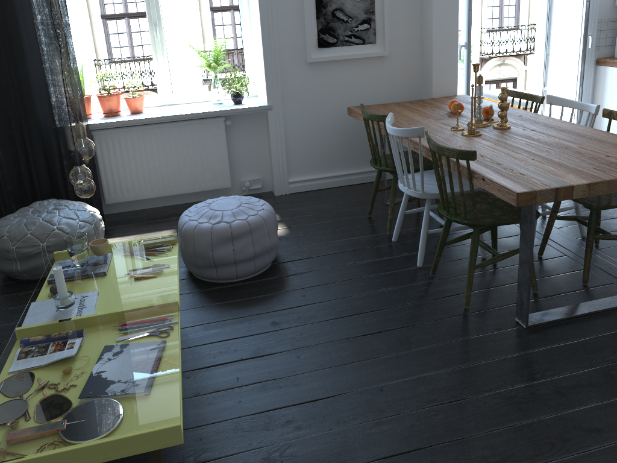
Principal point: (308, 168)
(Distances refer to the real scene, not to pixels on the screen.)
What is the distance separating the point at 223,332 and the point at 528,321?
1.43 m

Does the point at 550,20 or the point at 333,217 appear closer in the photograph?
the point at 333,217

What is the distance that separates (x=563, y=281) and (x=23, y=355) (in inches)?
405

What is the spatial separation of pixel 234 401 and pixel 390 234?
1.74 metres

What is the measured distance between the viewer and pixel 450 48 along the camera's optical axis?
4281 mm

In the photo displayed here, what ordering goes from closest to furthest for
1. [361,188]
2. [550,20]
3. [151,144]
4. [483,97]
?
[151,144], [361,188], [483,97], [550,20]

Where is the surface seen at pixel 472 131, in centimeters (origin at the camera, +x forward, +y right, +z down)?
(309, 95, -22)

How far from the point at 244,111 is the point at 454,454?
295cm

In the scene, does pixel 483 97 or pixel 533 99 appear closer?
pixel 533 99

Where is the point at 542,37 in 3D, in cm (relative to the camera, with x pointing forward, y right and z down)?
(518, 228, -127)

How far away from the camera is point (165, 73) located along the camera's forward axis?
445 centimetres

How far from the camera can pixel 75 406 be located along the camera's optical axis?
9647 mm

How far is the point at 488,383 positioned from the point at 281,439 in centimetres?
85

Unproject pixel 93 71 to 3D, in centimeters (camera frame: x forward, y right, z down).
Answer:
(433, -176, -79)

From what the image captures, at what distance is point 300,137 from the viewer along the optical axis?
4.39 meters

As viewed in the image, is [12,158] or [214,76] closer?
[12,158]

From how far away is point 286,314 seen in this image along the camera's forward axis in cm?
270

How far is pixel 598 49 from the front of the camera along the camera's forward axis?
15.9 feet

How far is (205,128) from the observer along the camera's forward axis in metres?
4.20

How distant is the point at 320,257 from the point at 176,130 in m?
1.64

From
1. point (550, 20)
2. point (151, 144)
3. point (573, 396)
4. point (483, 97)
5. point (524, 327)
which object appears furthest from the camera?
point (550, 20)

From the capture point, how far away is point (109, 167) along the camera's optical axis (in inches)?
162

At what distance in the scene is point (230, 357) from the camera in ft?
7.84
